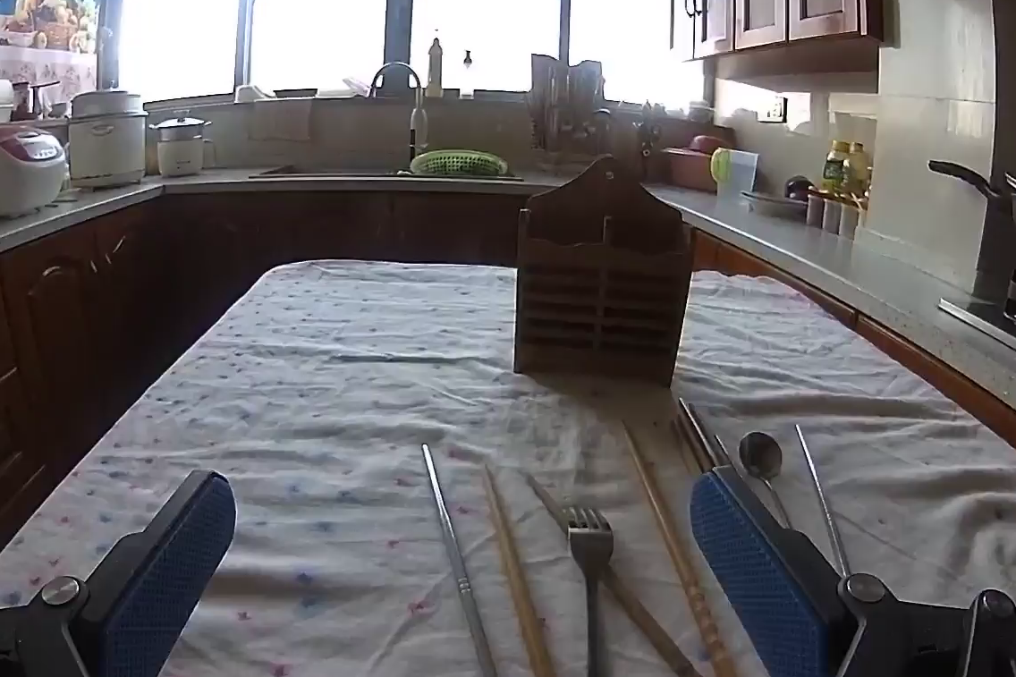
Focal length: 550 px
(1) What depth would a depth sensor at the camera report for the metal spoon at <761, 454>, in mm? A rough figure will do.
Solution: 330 millimeters
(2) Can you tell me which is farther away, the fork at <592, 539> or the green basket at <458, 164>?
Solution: the green basket
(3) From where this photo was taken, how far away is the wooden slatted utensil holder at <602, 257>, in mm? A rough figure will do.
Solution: 434 millimeters
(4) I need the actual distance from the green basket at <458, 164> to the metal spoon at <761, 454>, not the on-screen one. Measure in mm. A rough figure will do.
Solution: 1353 millimeters
